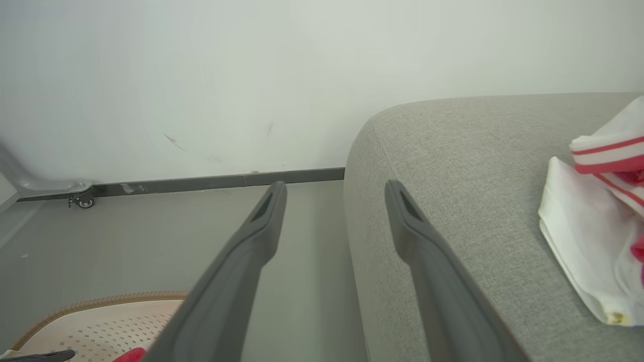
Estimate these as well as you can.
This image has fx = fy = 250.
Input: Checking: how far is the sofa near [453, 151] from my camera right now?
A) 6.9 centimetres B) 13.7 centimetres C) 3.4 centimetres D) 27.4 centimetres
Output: D) 27.4 centimetres
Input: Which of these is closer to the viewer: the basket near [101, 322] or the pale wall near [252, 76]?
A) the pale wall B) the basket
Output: B) the basket
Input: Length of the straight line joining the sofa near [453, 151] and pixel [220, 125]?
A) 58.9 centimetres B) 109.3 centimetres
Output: A) 58.9 centimetres
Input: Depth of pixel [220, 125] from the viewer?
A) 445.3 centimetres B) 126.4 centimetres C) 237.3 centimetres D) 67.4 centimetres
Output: D) 67.4 centimetres
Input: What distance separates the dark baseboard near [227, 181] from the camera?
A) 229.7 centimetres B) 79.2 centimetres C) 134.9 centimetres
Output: B) 79.2 centimetres
